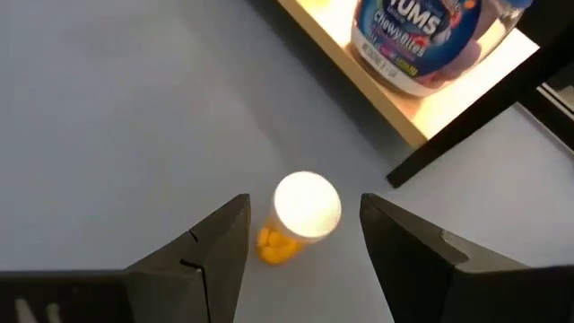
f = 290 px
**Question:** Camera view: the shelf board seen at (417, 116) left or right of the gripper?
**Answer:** right

